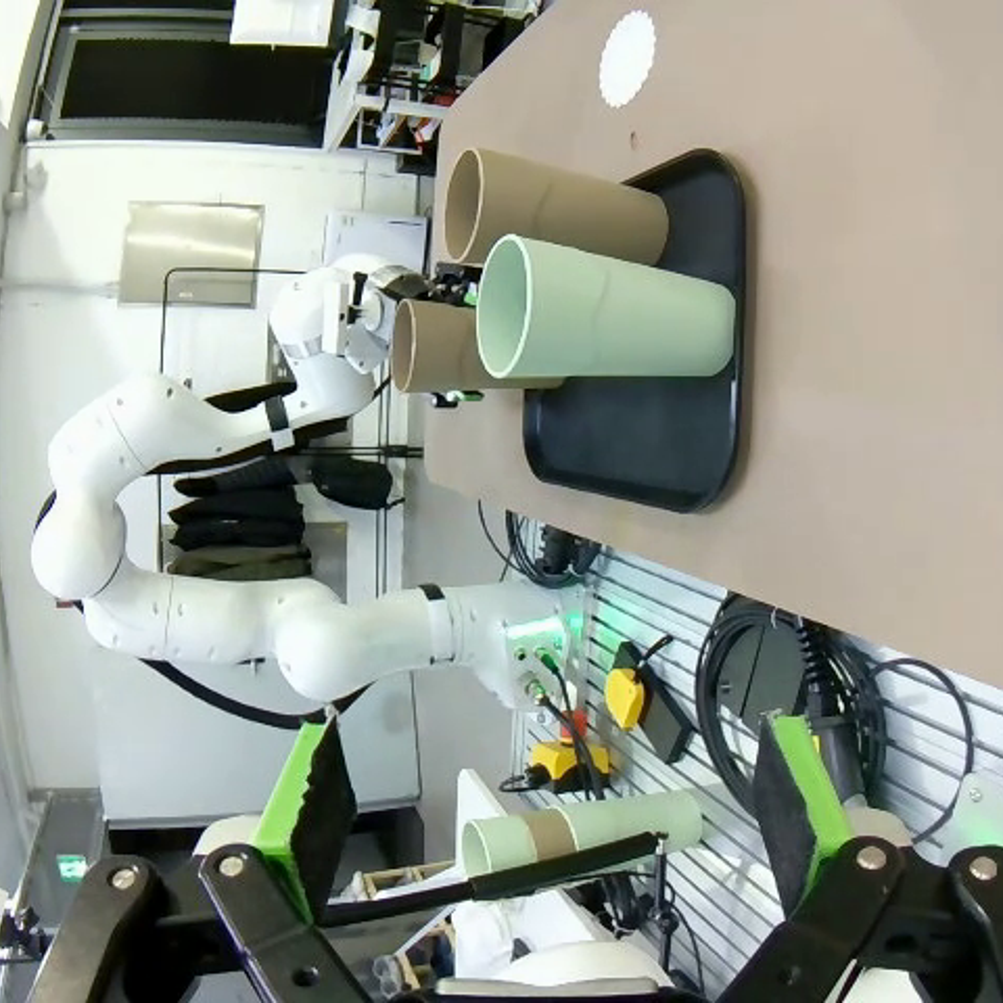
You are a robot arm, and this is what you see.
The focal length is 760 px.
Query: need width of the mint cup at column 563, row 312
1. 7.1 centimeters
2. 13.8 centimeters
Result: 1
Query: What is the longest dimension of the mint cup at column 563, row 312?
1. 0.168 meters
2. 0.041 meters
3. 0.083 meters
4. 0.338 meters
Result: 1
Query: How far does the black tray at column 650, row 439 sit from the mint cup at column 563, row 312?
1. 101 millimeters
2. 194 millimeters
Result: 2
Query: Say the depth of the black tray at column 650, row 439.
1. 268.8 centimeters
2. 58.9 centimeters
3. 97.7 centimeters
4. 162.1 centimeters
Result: 2
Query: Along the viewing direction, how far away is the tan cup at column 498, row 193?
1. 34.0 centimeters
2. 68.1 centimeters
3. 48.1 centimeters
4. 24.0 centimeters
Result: 3
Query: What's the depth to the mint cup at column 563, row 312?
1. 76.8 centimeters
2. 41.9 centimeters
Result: 2
